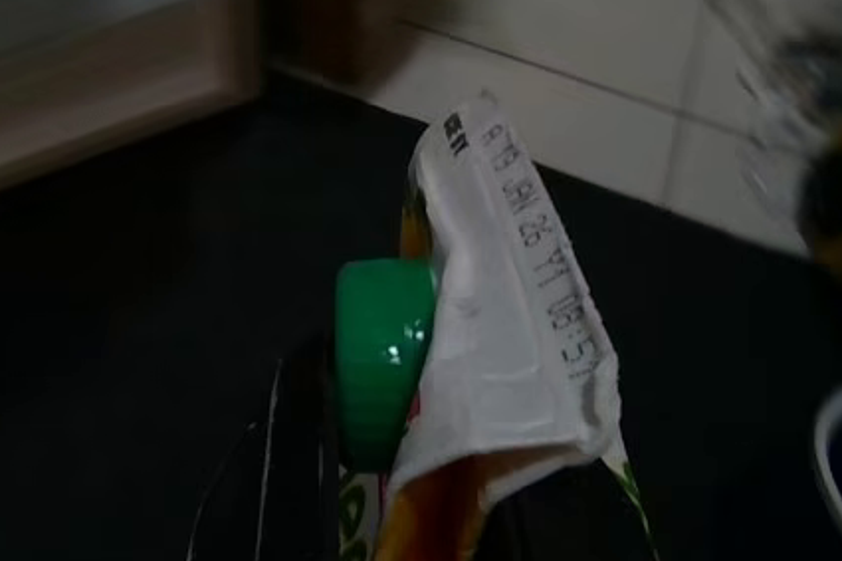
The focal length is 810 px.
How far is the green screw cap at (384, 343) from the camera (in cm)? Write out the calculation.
Actual size ~ 2.5 cm
Edges: (384, 258), (384, 472)
Apparent size = 472 - 258 = 214 px
Distance = focal length * actual size / apparent size = 810 * 2.5 / 214 = 9.5 cm
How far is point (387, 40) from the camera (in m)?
0.852
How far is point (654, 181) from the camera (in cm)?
82.2
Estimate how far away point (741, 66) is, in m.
0.874
